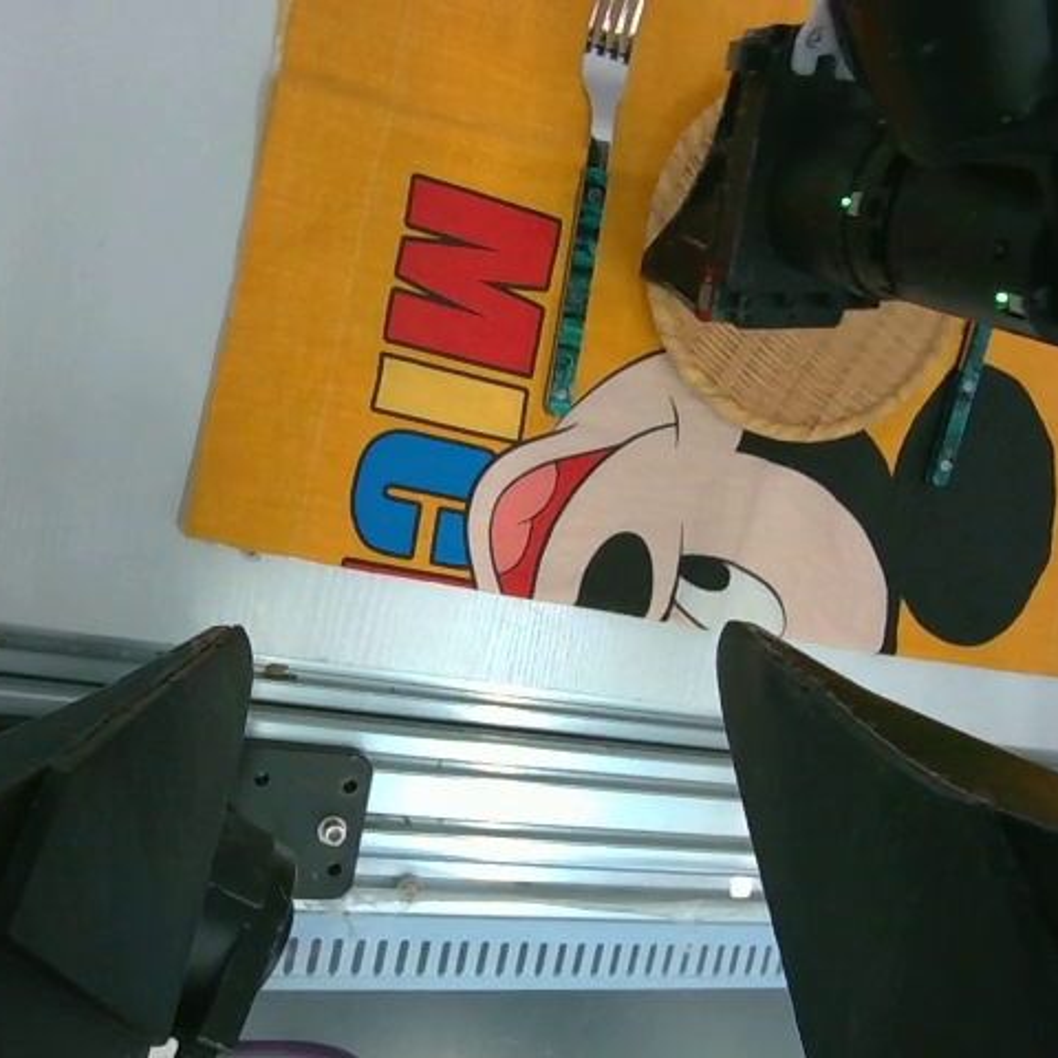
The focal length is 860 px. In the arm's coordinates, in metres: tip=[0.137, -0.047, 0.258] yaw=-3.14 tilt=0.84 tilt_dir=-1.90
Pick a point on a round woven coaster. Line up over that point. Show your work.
Round woven coaster: pixel (781, 384)
Going straight down, the gripper lands at: (302, 526)
Gap right in the image ≈ 0.239 m
Gap up in the image ≈ 0.066 m
Image right, in the arm's axes = (cos(yaw), sin(yaw)) = (cos(-3.14), sin(-3.14)) = (-1.000, -0.002)
Image up, in the arm's axes = (-sin(yaw), cos(yaw)) = (0.002, -1.000)
Move = gap right * image right + gap up * image up = 0.239 * (-1.000, -0.002) + 0.066 * (0.002, -1.000) = (-0.239, -0.066) m
New position = tip + move = (0.137, -0.047) + (-0.239, -0.066) = (-0.102, -0.113) m
Distance to move = sqrt((-0.239)^2 + (-0.066)^2) = 0.248 m
Lined up before the move (within 0.02 m)? 0.248 >= 0.02, so no
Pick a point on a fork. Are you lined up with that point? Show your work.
Fork: pixel (613, 31)
Going straight down, the gripper lands at: (302, 526)
Gap right in the image ≈ 0.146 m
Gap up in the image ≈ 0.227 m
Image right, in the arm's axes = (cos(yaw), sin(yaw)) = (cos(-3.14), sin(-3.14)) = (-1.000, -0.002)
Image up, in the arm's axes = (-sin(yaw), cos(yaw)) = (0.002, -1.000)
Move = gap right * image right + gap up * image up = 0.146 * (-1.000, -0.002) + 0.227 * (0.002, -1.000) = (-0.146, -0.227) m
New position = tip + move = (0.137, -0.047) + (-0.146, -0.227) = (-0.009, -0.274) m
Distance to move = sqrt((-0.146)^2 + (-0.227)^2) = 0.270 m
Lined up (within 0.02 m)? 0.270 >= 0.02, so no
